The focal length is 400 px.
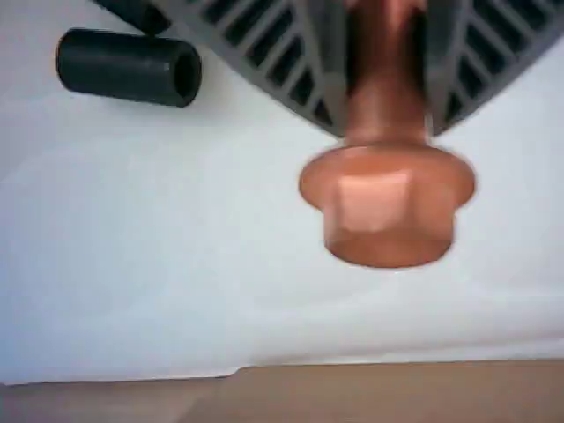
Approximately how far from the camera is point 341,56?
70 millimetres

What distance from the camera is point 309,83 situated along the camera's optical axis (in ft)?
0.259

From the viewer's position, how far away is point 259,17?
66 millimetres

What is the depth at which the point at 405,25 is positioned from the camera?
0.080 meters

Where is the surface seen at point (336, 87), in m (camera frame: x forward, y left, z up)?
(0.073, -0.012, 0.022)

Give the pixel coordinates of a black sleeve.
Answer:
(128, 66)

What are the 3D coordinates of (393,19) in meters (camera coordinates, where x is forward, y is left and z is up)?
(0.080, -0.024, 0.037)

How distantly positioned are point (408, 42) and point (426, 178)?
2.8 centimetres

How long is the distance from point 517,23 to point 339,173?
37 mm

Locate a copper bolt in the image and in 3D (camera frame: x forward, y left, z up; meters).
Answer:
(385, 189), at (0.074, -0.021, 0.003)

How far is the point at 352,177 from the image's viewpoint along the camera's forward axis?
0.252ft

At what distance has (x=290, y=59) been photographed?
0.073 meters

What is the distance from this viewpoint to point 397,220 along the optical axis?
0.071m

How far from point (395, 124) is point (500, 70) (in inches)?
0.74

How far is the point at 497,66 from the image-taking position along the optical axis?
0.068 m
